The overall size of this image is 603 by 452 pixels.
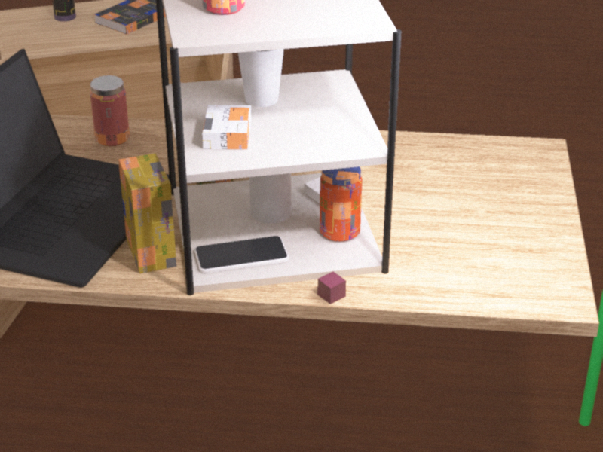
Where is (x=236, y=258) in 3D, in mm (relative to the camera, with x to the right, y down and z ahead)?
(-106, 52, 1875)

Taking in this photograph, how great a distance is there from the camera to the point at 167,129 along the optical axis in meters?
2.00

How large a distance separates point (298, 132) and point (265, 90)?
10.3 centimetres

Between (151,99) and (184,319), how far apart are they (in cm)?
62.5

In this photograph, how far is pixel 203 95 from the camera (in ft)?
6.31

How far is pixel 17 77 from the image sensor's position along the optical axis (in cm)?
205.5

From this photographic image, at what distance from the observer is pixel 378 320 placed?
1811mm

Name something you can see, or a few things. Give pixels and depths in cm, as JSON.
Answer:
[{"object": "laptop", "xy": [50, 190], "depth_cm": 206.3}, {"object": "jar", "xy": [341, 203], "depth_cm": 188.0}]

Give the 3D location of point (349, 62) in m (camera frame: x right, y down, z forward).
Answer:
(0.083, -0.284, 1.991)

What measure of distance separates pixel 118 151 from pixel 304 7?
2.080 ft

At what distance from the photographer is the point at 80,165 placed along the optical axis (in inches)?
84.24

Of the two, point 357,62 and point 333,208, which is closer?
point 333,208

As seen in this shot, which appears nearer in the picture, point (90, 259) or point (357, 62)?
point (90, 259)

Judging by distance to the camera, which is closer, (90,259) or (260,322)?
(90,259)

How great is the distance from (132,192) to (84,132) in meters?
0.53

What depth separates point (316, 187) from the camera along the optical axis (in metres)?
2.03

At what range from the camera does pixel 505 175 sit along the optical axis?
83.97 inches

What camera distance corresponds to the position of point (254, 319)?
10.464 ft
